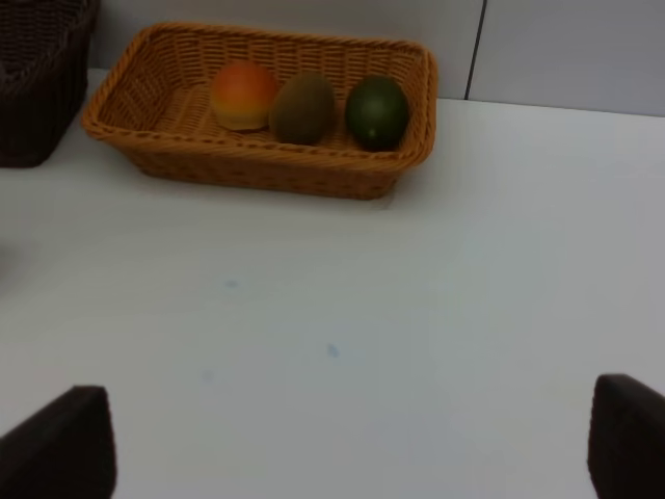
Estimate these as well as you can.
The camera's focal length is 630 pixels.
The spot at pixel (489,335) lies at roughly 47.8 cm from the camera.
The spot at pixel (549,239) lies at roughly 54.9 cm from the camera.
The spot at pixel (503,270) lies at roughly 52.2 cm from the camera.
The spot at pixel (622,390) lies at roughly 10.3 cm from the camera.
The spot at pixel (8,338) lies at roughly 46.2 cm from the camera.
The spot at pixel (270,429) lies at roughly 41.9 cm from the camera.
